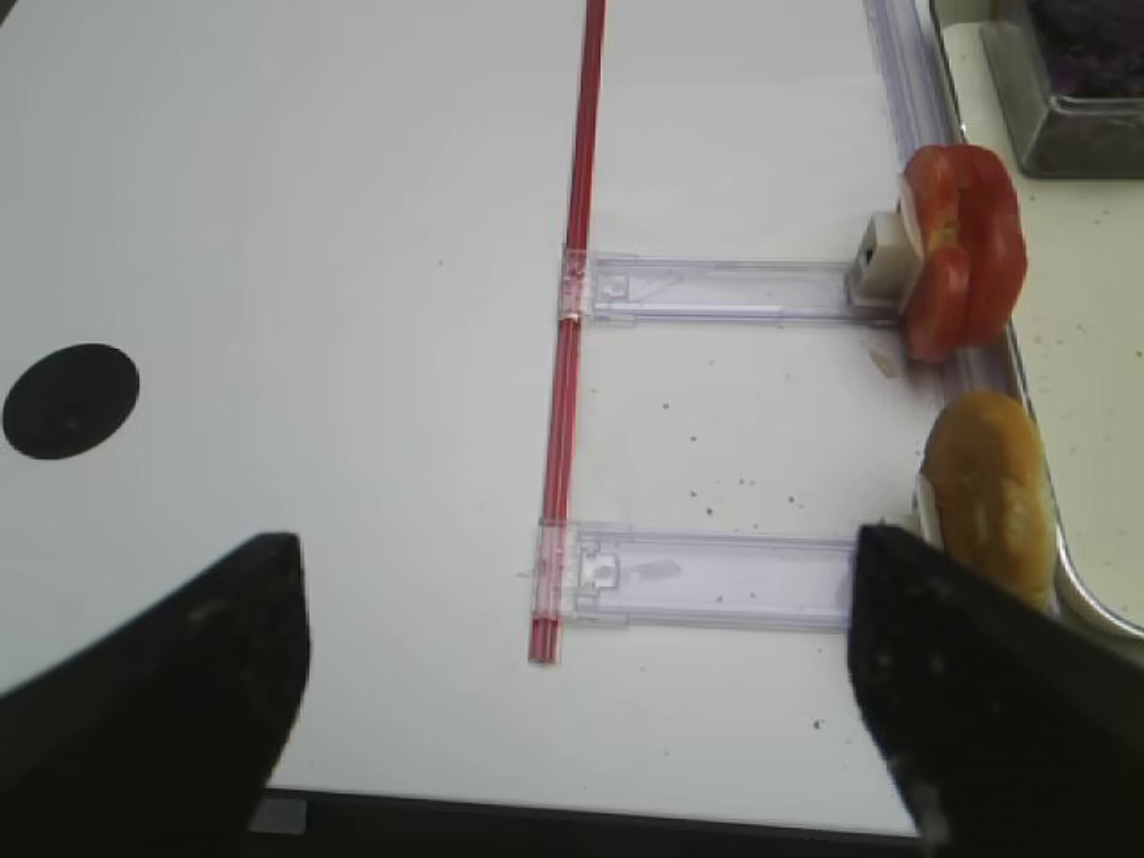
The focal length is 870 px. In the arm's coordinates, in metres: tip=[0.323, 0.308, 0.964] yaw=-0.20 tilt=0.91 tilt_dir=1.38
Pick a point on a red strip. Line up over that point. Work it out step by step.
Red strip: pixel (546, 626)
Where the gripper would land: (582, 783)
Offset right in the image ≈ -0.013 m
Offset up in the image ≈ 0.054 m
Image right, in the arm's axes = (cos(yaw), sin(yaw)) = (cos(-0.20), sin(-0.20)) = (0.980, -0.199)
Image up, in the arm's axes = (-sin(yaw), cos(yaw)) = (0.199, 0.980)
Move = offset right × image right + offset up × image up = -0.013 × (0.980, -0.199) + 0.054 × (0.199, 0.980) = (-0.002, 0.056) m
Goal = tip + move = (0.323, 0.308) + (-0.002, 0.056) = (0.321, 0.364) m
Distance to move = √((-0.002)² + 0.056²) = 0.056 m
Lined up before the move (within 0.02 m)? 0.056 ≥ 0.02, so no
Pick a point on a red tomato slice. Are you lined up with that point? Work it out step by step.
Red tomato slice: pixel (935, 313)
Where the gripper would land: (582, 783)
Offset right in the image ≈ 0.138 m
Offset up in the image ≈ 0.160 m
Image right, in the arm's axes = (cos(yaw), sin(yaw)) = (cos(-0.20), sin(-0.20)) = (0.980, -0.199)
Image up, in the arm's axes = (-sin(yaw), cos(yaw)) = (0.199, 0.980)
Move = offset right × image right + offset up × image up = 0.138 × (0.980, -0.199) + 0.160 × (0.199, 0.980) = (0.167, 0.129) m
Goal = tip + move = (0.323, 0.308) + (0.167, 0.129) = (0.490, 0.437) m
Distance to move = √(0.167² + 0.129²) = 0.211 m
Lined up (within 0.02 m)? 0.211 ≥ 0.02, so no
